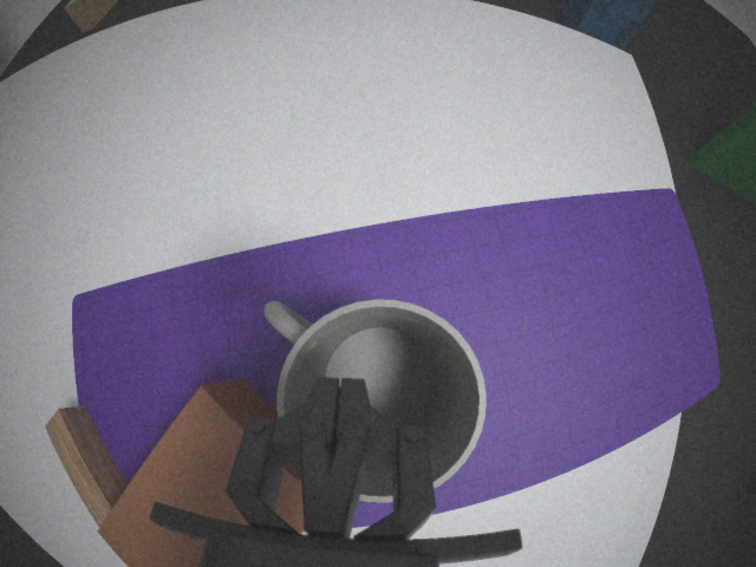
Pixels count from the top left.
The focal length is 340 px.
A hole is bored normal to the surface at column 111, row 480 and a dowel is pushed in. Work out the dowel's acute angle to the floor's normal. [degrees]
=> 90
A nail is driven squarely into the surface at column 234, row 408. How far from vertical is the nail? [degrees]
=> 90
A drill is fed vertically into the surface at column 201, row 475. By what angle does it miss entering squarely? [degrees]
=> 0
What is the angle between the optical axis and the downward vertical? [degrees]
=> 12
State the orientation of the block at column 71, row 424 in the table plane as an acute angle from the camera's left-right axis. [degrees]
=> 50
